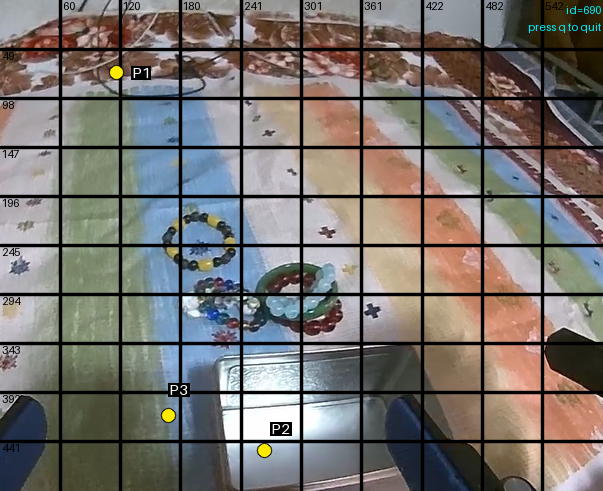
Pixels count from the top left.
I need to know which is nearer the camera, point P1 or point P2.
point P2
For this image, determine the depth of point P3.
27 centimeters
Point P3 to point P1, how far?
72 centimeters
